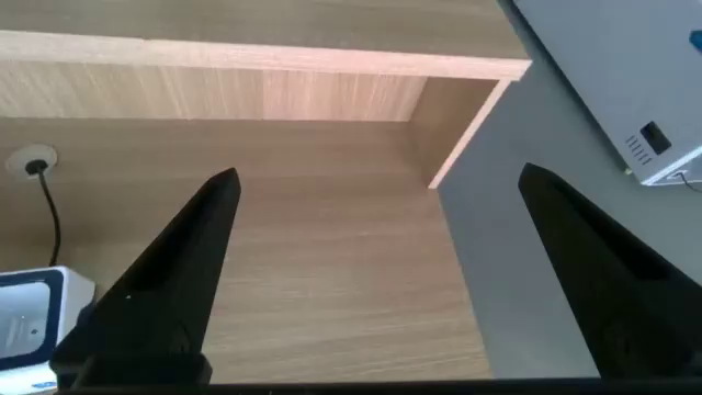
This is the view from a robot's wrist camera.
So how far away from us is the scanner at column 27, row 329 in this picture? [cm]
34.6
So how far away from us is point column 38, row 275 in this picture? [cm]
35.9
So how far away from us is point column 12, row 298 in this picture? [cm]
35.3
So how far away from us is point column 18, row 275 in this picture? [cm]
35.0
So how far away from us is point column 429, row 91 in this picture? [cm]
57.5
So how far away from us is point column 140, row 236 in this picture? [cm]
45.2
